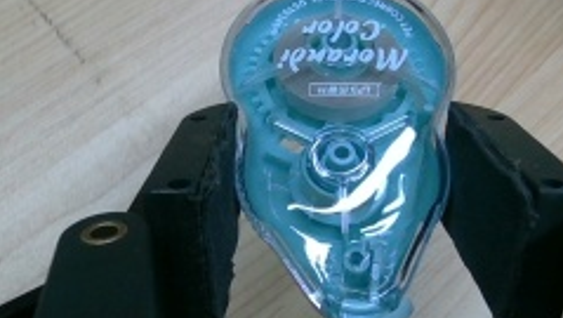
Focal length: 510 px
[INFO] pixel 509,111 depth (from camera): 7.5 in
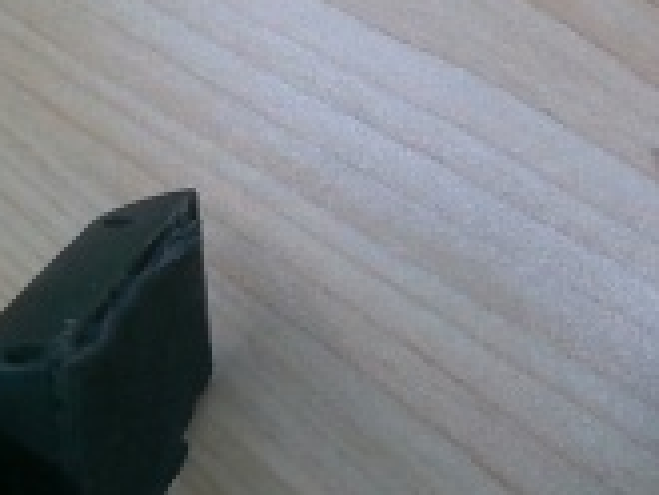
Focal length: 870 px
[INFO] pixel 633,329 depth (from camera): 4.1 in
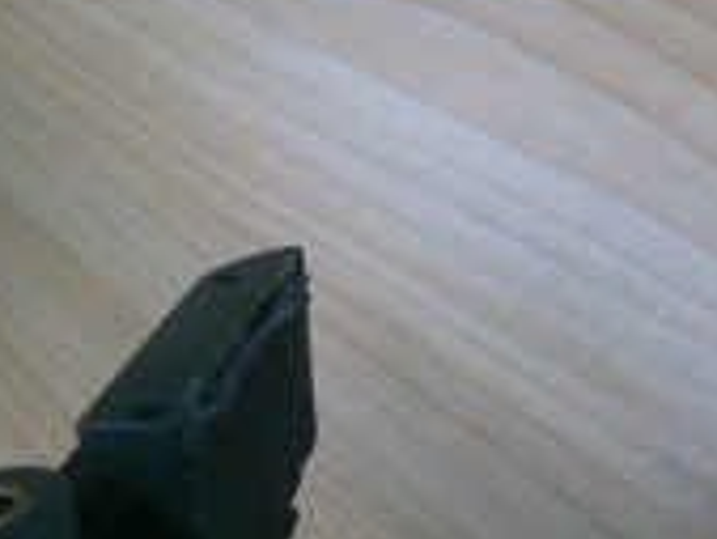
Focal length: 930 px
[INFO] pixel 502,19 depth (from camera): 6.6 in
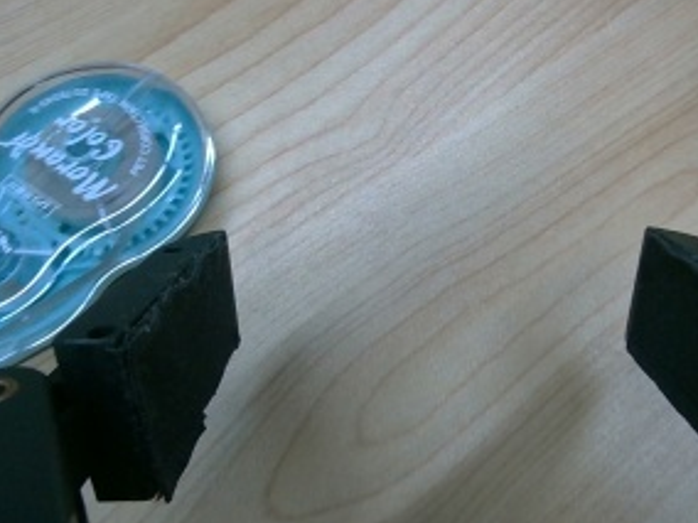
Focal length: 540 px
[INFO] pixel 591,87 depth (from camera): 5.3 in
